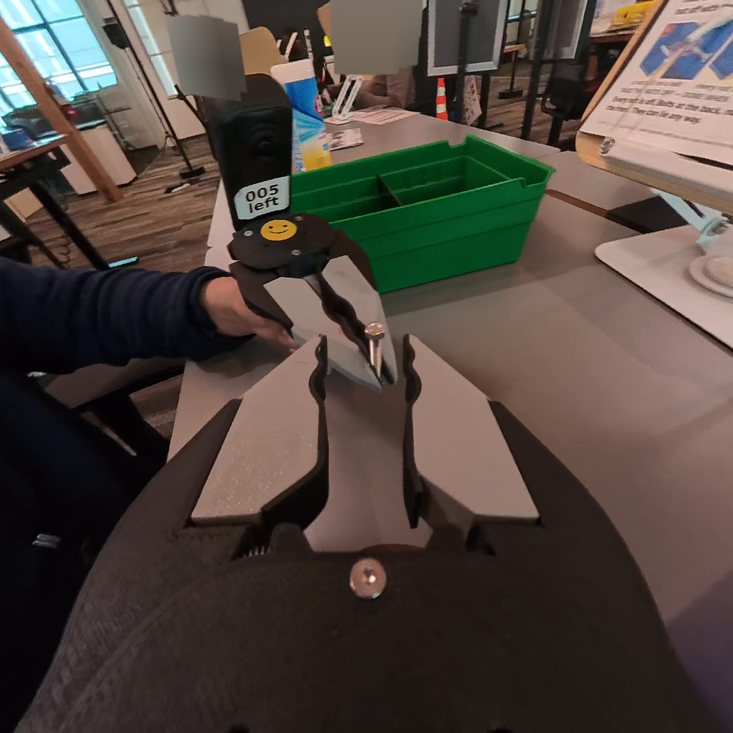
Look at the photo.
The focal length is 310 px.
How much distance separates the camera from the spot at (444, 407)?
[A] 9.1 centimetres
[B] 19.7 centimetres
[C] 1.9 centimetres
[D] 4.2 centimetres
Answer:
A
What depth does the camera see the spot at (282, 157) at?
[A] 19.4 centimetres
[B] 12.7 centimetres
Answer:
A
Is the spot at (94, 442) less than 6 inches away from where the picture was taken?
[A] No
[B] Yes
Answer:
A
